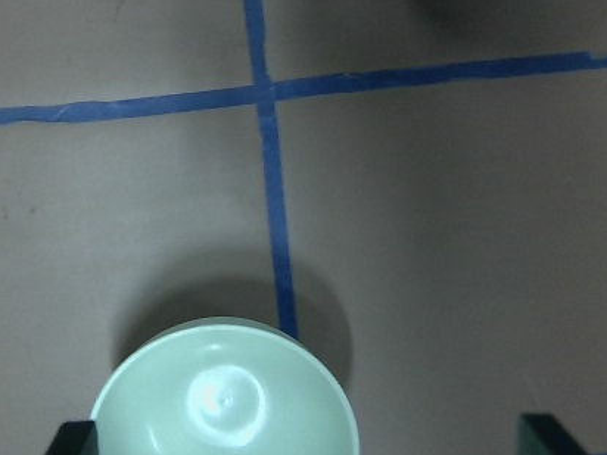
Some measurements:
Relative to the jaws, the side-to-side position of the green bowl near (227,429) is 2.7 cm to the left.
Along where the gripper points, the separation between its tips and the green bowl near (227,429) is 21.7 cm.
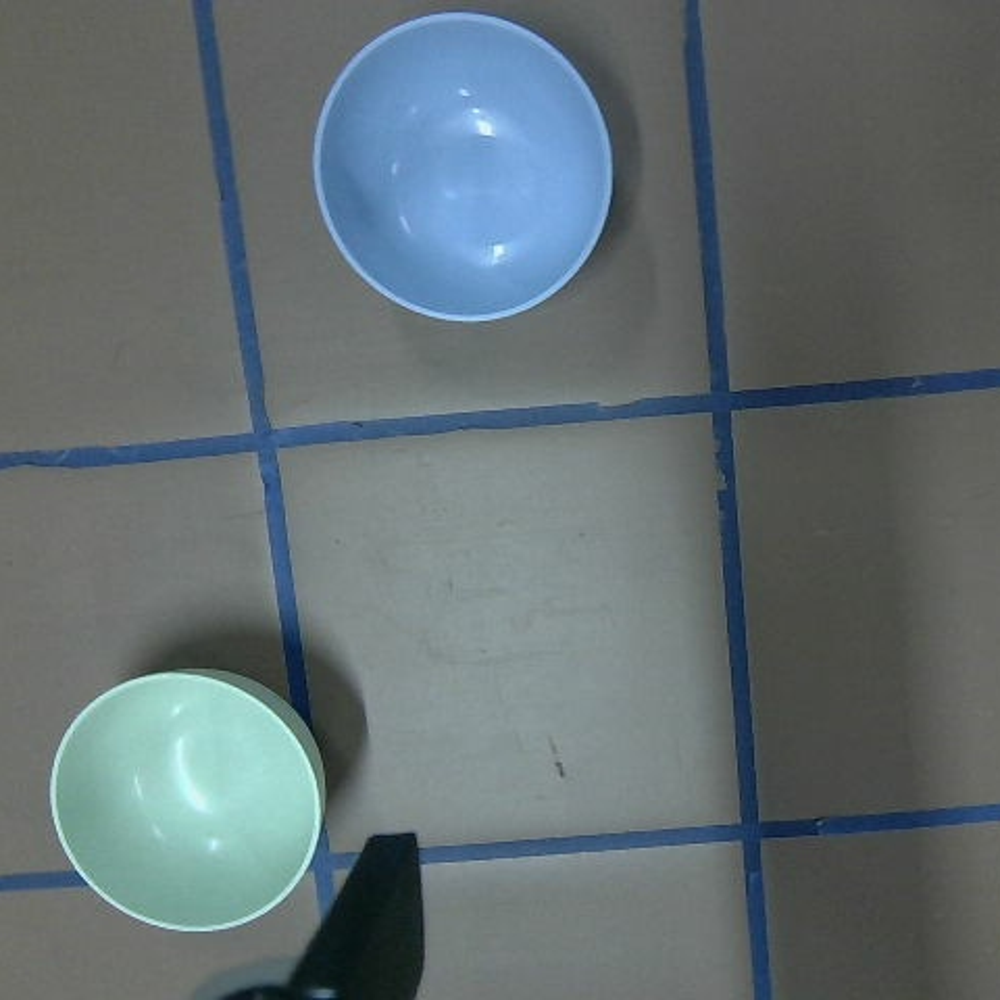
Relative to the jaws, the side-to-side position of the blue bowl near (459,140) is 10.1 cm to the left.
Along where the gripper points, the separation between its tips and the blue bowl near (459,140) is 33.8 cm.
